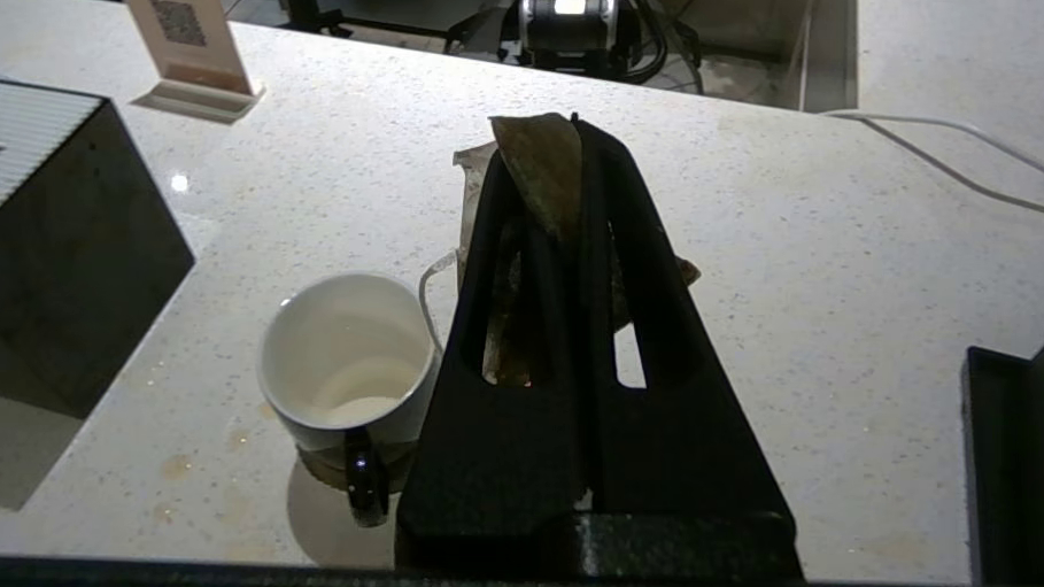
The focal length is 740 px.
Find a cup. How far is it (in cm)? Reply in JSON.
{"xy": [350, 353], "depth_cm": 41.1}
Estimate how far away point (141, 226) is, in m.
0.478
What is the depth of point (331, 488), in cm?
41.7
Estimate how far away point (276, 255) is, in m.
0.539
